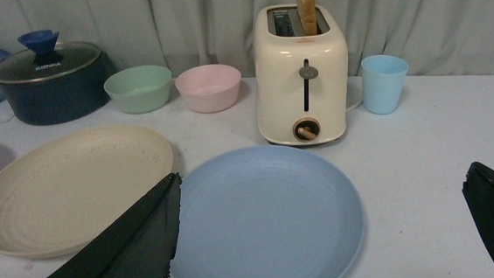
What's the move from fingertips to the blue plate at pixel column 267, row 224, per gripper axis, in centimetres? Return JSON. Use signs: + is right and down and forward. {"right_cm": -2.2, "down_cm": 25.5, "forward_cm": 19.5}
